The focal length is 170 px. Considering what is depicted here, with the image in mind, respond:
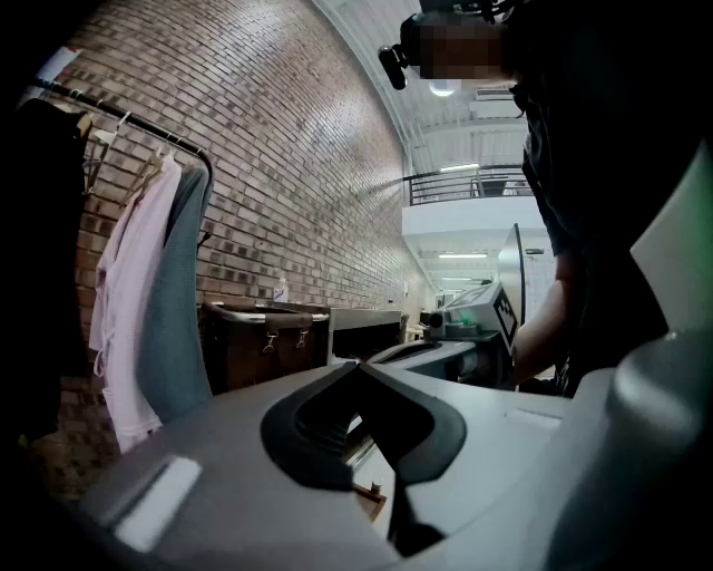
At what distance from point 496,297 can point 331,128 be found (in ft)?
6.083

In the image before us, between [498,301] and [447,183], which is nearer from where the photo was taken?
[498,301]

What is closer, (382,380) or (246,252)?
(382,380)

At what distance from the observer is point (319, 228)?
1.176 metres

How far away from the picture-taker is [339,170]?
136.0cm

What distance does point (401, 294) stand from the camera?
323.0 centimetres

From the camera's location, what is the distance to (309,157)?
1038 mm

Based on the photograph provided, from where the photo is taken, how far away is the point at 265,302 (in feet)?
2.696

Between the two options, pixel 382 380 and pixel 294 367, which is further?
pixel 294 367

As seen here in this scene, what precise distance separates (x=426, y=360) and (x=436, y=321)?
91 mm

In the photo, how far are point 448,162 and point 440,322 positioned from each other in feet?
18.883

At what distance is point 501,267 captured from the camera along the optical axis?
62.40 inches

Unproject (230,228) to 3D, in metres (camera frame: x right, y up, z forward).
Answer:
(-0.577, 0.255, 0.644)

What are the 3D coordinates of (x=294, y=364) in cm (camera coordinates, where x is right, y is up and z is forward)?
(-18.7, -24.6, 46.7)

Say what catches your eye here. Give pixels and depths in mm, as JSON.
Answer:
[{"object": "brick wall", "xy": [280, 168], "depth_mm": 846}]

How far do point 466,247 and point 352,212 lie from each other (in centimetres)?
308.9

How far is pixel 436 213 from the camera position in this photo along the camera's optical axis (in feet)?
9.370

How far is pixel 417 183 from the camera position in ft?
10.726
